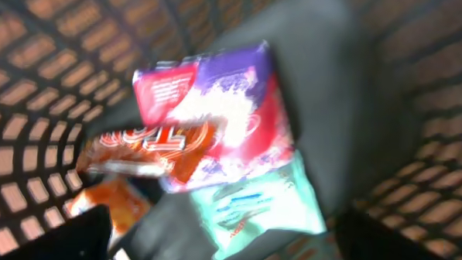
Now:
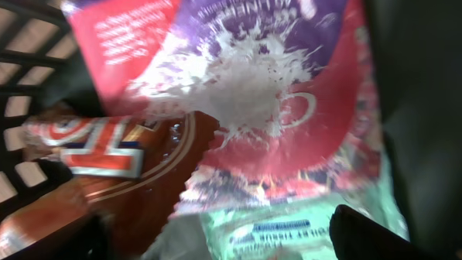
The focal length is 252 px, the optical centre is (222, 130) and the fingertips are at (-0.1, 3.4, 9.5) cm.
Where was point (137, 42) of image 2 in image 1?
[174, 93]
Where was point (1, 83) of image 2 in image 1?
[74, 117]
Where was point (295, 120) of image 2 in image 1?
[251, 128]
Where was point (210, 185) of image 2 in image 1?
[208, 167]
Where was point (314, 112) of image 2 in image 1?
[260, 124]
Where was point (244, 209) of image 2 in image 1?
[223, 187]
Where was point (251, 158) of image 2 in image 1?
[230, 149]
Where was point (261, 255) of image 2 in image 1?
[236, 219]
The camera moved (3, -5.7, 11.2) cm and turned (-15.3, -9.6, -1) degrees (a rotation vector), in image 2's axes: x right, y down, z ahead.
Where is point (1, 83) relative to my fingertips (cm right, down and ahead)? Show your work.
Same point in image 1: (74, 117)
Lens distortion: small
Without the rotation = (74, 117) rotated by (15.3, 9.6, 1) degrees = (121, 48)
Disparity in x = 121 - 1 = 120 px
Pixels from centre = 121 - 222 = -101 px
Depth = (focal length * move right - pixels from centre * move ahead) / disparity = (252 * 3 - (-101) * 11.2) / 120 = (756 - (-1131.2)) / 120 = 1887.2 / 120 = 15.7 cm
Right of the camera ~ -14.0 cm
Down from the camera ~ -3.0 cm
Offset = (right, down, depth) - fingertips = (-14.0, -3.0, 15.7) - (-0.1, 3.4, 9.5) = (-13.9, -6.4, 6.2) cm
Would closing now pinch that exact spot? no
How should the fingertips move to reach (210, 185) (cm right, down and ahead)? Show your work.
Same point in image 1: (208, 167)
Lens distortion: small
Without the rotation = (208, 167) rotated by (15.3, 9.6, 1) degrees = (251, 99)
Disparity in y = 99 - 185 = -86 px
Pixels from centre = 99 - 130 = -31 px
Depth = (focal length * move down - pixels from centre * move ahead) / disparity = (252 * (-5.7) - (-31) * 11.2) / (-86) = (-1436.4 - (-347.2)) / (-86) = -1089.2 / (-86) = 12.7 cm
Right of the camera = (x - centre x) * depth / focal length = (210 - 222) * 12.7 / 252 = -0.6 cm
Down from the camera = (y - centre y) * depth / focal length = (185 - 130) * 12.7 / 252 = 2.8 cm
Offset = (right, down, depth) - fingertips = (-0.6, 2.8, 12.7) - (-0.1, 3.4, 9.5) = (-0.5, -0.6, 3.2) cm
Would closing now pinch that exact spot? no
